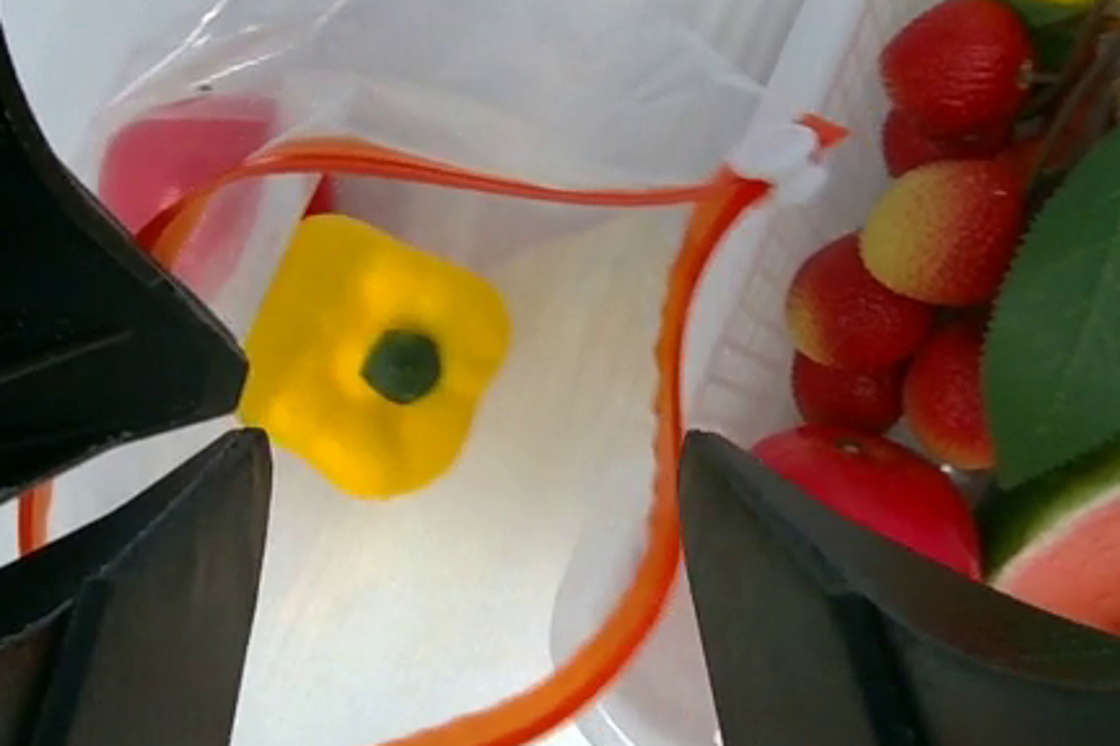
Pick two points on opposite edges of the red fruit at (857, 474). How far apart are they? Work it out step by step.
True size ≈ 5.9 cm
Endpoints: (777, 434), (977, 534)
Apparent size = √((977 - 777)² + (534 - 434)²) = 224 px
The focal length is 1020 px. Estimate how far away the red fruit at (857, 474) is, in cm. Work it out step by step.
Depth = focal length · true size / apparent size = 1020 · 5.9 / 224 = 26.9 cm
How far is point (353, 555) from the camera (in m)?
0.380
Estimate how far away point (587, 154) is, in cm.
36.7
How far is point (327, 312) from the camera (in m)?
0.276
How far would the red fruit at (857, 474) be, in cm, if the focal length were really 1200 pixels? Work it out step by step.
Depth = focal length · true size / apparent size = 1200 · 5.9 / 224 = 31.6 cm
